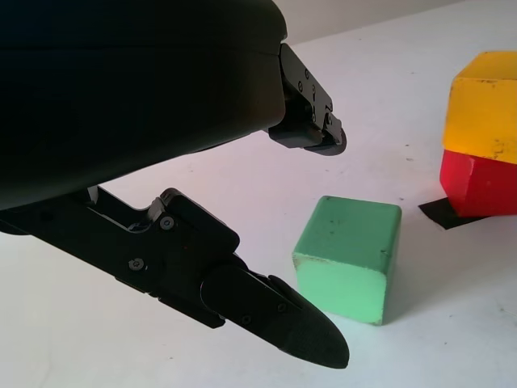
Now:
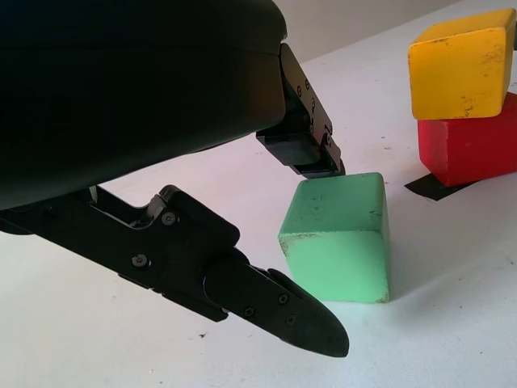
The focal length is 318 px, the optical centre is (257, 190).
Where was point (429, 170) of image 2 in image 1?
[446, 194]
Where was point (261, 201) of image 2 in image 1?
[276, 195]
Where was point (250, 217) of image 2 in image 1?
[263, 209]
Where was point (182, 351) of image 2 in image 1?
[190, 334]
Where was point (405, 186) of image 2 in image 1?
[419, 206]
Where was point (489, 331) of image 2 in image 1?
[467, 372]
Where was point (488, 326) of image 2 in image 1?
[467, 366]
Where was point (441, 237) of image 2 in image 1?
[443, 269]
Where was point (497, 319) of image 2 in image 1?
[477, 362]
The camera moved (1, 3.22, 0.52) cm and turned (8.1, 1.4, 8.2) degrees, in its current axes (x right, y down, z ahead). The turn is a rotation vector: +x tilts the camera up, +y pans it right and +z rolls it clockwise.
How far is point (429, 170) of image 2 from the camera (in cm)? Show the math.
Match in image 1: (446, 194)
Lens distortion: small
Without the rotation = (446, 194) rotated by (-8.1, -1.4, -8.2) degrees = (439, 212)
Disparity in y = 212 - 170 = 42 px
Pixels from centre = 212 - 190 = 22 px
Depth = (focal length * move down - pixels from centre * move ahead) / disparity = (318 * 3.22 - 22 * 0.52) / 42 = (1023.96 - 11.44) / 42 = 1012.52 / 42 = 24.1 cm
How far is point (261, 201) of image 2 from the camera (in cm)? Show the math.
Match in image 1: (276, 195)
Lens distortion: small
Without the rotation = (276, 195) rotated by (-8.1, -1.4, -8.2) degrees = (272, 238)
Disparity in y = 238 - 201 = 37 px
Pixels from centre = 238 - 190 = 48 px
Depth = (focal length * move down - pixels from centre * move ahead) / disparity = (318 * 3.22 - 48 * 0.52) / 37 = (1023.96 - 24.96) / 37 = 999 / 37 = 27.0 cm
